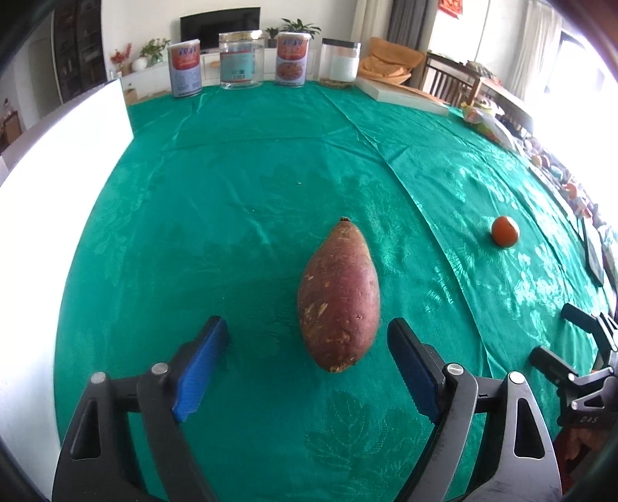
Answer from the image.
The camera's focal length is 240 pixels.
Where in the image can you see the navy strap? not found
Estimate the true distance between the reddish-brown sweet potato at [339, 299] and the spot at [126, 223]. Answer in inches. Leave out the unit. 7.1
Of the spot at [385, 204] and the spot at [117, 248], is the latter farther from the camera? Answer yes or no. no
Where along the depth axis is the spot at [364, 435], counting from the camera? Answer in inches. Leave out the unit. 3.7
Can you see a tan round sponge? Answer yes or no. no
